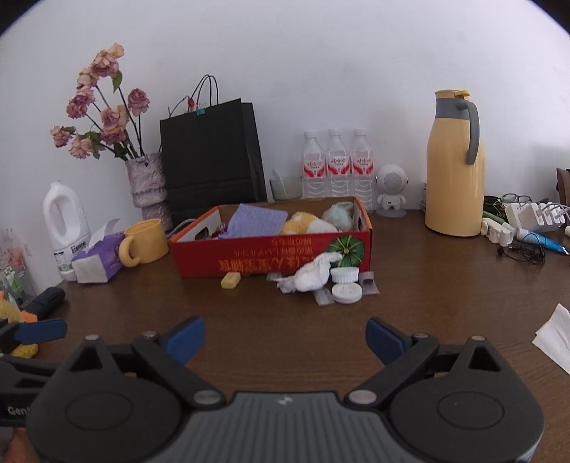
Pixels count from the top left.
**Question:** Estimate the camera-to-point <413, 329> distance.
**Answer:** about 27.1cm

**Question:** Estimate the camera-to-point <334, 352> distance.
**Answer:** about 26.0cm

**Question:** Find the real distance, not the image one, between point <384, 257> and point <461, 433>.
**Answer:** about 42.5cm

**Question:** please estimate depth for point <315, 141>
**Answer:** about 63.0cm

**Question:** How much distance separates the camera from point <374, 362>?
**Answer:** about 23.9cm

